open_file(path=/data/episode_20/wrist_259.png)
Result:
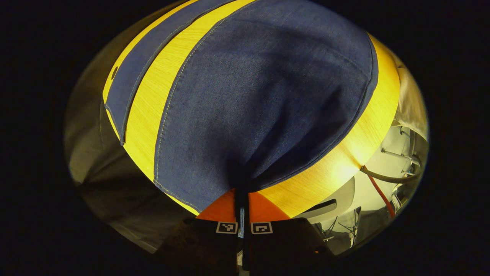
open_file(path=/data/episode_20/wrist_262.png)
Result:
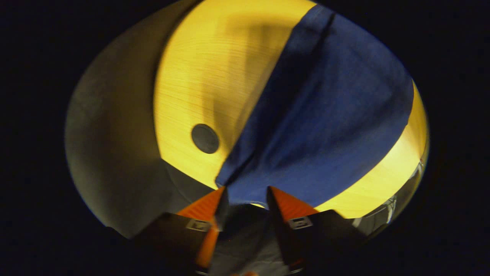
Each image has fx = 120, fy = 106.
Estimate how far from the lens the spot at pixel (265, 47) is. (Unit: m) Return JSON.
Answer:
{"answer_m": 0.09}
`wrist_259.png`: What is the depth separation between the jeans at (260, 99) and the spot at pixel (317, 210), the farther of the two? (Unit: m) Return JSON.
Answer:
{"answer_m": 0.10}
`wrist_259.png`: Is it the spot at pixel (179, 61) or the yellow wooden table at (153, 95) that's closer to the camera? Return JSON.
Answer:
{"answer": "spot at pixel (179, 61)"}
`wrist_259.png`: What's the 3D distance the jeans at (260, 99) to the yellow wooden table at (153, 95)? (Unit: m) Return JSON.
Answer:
{"answer_m": 0.14}
